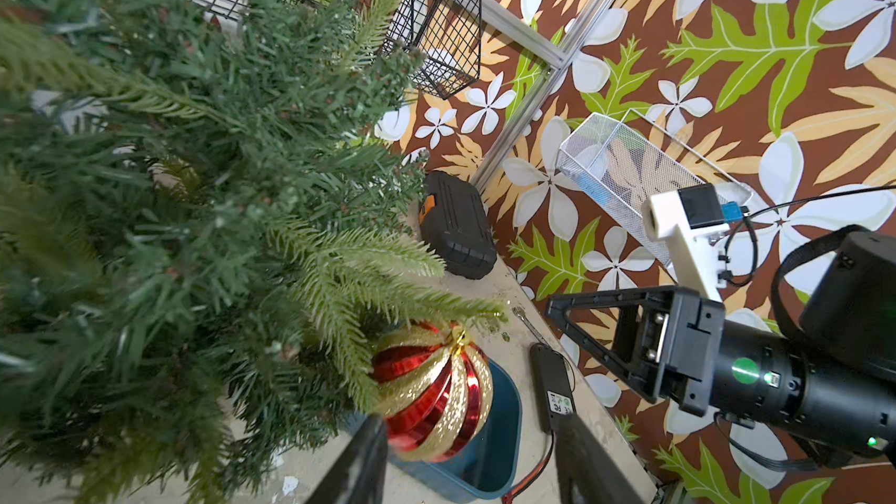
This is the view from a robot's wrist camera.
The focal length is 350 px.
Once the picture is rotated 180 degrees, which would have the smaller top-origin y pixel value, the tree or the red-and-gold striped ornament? The red-and-gold striped ornament
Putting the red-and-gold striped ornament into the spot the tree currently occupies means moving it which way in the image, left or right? Left
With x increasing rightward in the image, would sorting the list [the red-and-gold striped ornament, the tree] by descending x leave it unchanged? Yes
